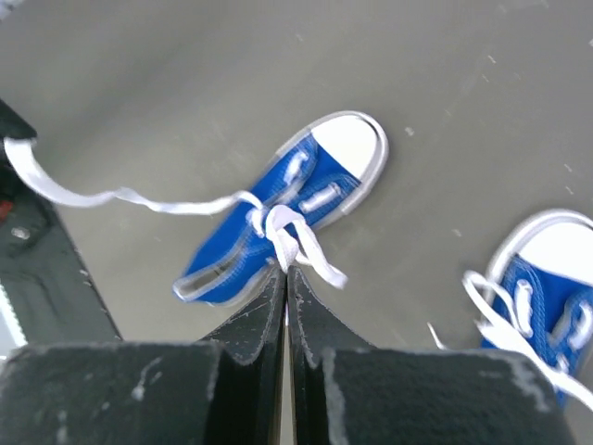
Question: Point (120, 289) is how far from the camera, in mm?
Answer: 433

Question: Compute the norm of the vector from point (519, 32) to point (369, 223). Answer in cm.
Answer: 24.2

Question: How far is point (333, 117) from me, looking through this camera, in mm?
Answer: 394

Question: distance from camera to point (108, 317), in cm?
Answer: 43.4

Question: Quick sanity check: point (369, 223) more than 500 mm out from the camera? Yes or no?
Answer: No.

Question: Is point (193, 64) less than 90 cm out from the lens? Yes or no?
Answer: Yes.

